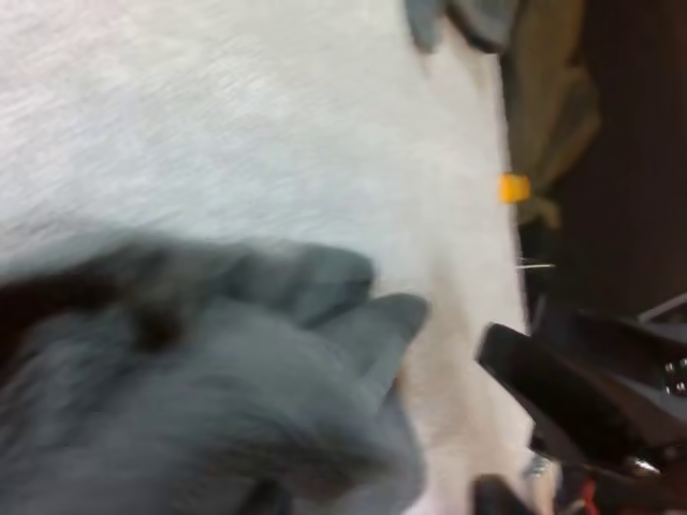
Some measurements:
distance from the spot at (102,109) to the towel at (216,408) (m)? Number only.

0.108

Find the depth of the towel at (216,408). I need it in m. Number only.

0.227

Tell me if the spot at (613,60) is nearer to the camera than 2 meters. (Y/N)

Y

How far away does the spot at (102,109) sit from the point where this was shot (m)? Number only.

0.221

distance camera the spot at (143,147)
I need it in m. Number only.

0.233

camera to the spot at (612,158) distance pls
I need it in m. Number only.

1.107

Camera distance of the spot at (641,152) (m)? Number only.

1.091

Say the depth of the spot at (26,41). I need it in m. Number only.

0.200

